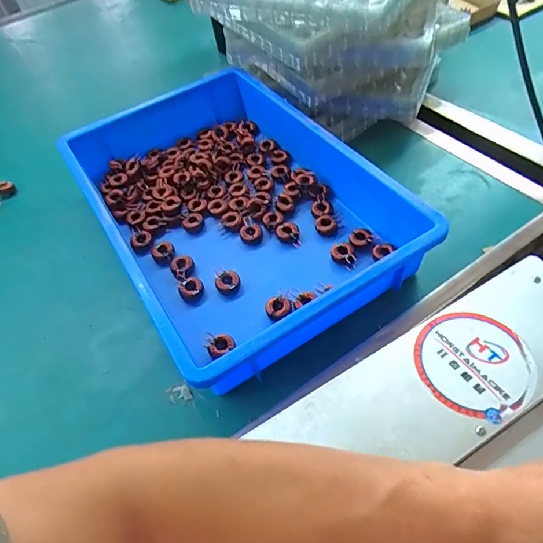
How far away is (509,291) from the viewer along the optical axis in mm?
414

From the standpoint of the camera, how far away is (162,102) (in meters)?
0.609

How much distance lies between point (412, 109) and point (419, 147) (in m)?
0.053

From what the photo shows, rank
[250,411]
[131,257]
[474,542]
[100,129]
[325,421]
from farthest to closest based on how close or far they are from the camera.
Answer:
[100,129]
[131,257]
[250,411]
[325,421]
[474,542]

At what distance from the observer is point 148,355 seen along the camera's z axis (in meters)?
0.451

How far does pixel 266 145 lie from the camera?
62.7cm

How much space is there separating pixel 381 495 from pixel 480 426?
116 mm

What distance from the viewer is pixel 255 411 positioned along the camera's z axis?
0.410 meters

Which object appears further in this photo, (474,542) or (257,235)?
(257,235)

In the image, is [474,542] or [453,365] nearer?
[474,542]

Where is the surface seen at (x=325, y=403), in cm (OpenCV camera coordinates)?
(4.5, 11.2, 36.4)

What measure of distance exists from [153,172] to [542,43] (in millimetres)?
719

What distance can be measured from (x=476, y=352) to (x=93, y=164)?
60.4 cm

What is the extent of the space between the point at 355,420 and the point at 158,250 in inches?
12.15

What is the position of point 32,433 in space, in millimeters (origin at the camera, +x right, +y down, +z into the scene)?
(-231, 156, 415)

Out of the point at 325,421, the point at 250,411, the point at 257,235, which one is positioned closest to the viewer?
the point at 325,421

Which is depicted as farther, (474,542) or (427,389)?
(427,389)

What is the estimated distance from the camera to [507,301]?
1.342 ft

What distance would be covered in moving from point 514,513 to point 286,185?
0.430 metres

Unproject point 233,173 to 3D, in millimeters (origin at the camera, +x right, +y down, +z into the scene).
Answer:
(-53, -136, 598)

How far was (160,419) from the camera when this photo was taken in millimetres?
413

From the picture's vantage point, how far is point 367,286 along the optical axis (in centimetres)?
40.1

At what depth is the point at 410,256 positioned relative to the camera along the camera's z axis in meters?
0.413
